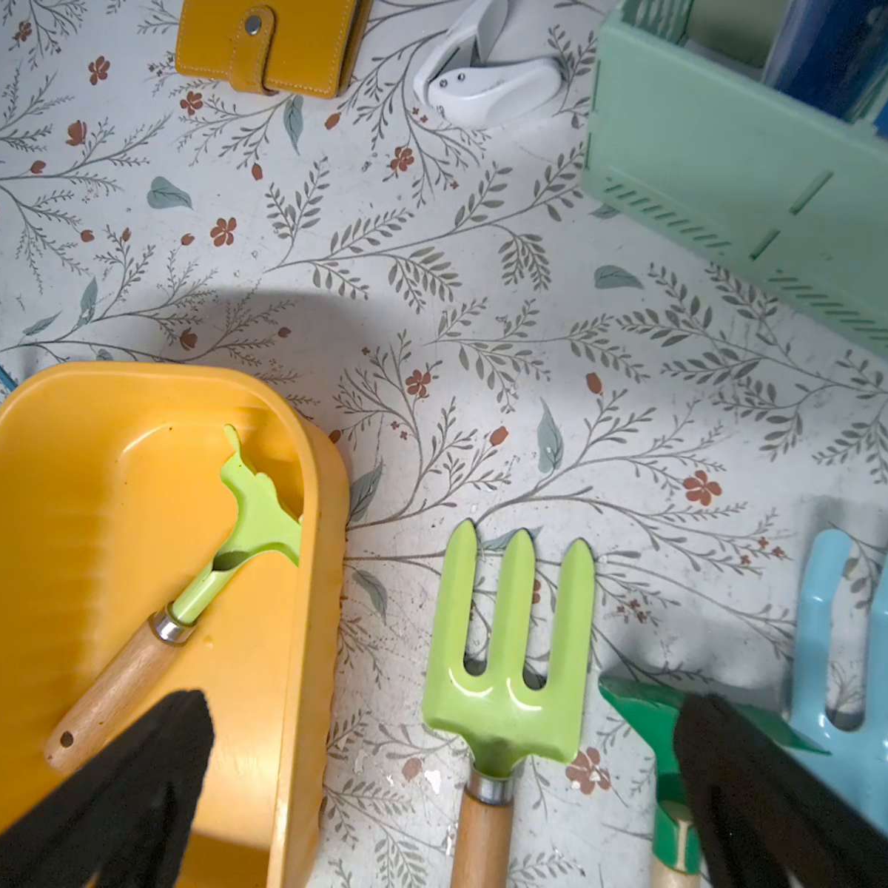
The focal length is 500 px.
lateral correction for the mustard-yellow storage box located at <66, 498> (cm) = 19.9 left
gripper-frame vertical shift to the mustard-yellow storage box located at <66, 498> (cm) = 5.3 down
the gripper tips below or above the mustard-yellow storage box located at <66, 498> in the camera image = below
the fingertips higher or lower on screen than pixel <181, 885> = higher
